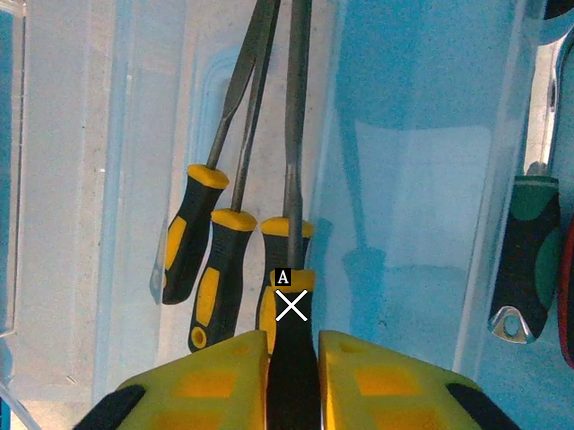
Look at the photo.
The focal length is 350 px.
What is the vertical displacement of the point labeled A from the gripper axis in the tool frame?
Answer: Up by 1.4 cm.
